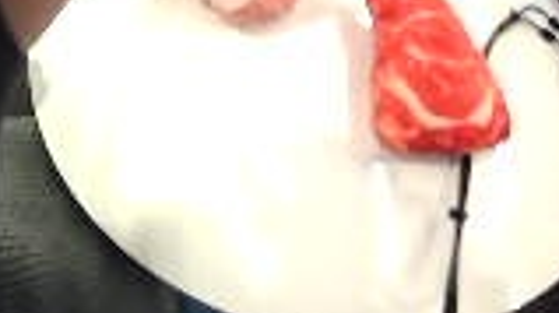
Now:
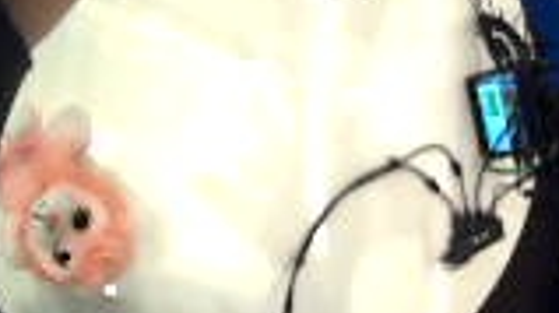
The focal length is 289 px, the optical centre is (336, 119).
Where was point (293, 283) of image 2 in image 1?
hidden
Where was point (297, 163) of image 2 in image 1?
out of view
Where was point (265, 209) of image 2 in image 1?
hidden
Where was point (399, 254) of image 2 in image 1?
[545, 80]
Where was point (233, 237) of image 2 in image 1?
hidden
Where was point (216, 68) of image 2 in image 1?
out of view
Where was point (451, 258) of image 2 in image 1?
out of view
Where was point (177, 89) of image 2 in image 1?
out of view
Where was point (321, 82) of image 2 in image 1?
out of view
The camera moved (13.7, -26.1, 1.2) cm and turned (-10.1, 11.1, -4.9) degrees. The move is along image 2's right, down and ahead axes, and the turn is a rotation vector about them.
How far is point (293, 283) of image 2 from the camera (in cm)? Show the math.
In image 1: hidden, so can't triangulate
Depth by eye ≈ 27.0 cm
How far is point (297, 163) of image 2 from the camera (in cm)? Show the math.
In image 1: out of view, so can't triangulate
Depth by eye ≈ 29.6 cm
